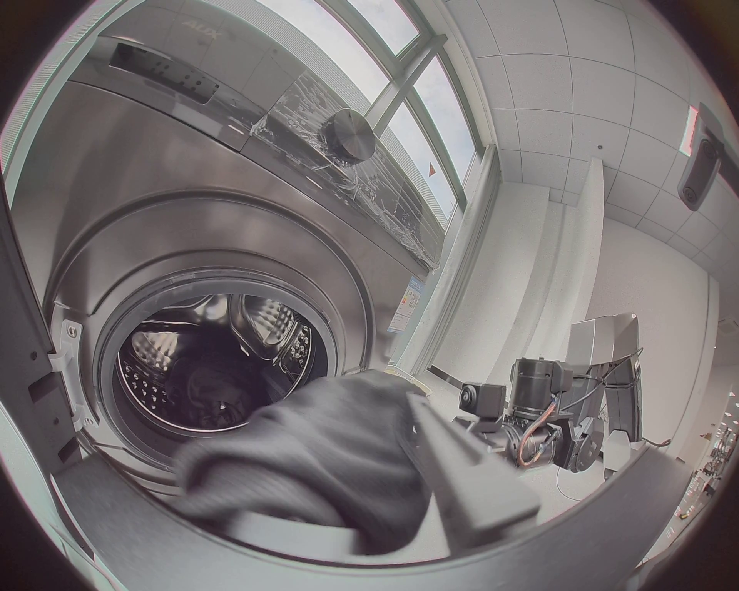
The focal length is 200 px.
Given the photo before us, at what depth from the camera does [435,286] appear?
194.4 cm

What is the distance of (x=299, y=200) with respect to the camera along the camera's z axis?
0.175 meters

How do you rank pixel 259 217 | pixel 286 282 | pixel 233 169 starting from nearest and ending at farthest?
pixel 233 169
pixel 259 217
pixel 286 282

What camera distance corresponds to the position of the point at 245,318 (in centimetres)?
44.5

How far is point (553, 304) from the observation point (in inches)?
72.97

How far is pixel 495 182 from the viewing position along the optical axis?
209.1 centimetres

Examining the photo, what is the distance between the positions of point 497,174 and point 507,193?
0.318 metres

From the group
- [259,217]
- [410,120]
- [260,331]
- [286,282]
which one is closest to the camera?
[259,217]

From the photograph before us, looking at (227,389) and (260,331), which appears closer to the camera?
(227,389)

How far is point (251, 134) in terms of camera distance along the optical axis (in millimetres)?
120

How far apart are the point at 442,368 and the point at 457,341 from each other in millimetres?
394

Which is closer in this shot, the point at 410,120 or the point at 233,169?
the point at 233,169

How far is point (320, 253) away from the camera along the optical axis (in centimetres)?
21.9

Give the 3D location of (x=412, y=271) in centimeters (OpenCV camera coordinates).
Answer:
(7.6, -4.2, 34.7)

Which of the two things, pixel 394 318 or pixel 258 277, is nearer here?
pixel 258 277

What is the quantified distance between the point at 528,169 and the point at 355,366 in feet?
9.868

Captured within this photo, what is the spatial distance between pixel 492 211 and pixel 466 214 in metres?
0.755

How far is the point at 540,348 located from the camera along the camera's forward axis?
186.8cm

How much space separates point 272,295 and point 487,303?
8.273 ft

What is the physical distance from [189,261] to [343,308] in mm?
191

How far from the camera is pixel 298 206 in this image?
17.7cm

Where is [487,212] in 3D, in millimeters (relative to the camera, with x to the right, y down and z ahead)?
(1462, -1019, 2134)

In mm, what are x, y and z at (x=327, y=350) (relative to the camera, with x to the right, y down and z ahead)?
(-59, 79, 276)
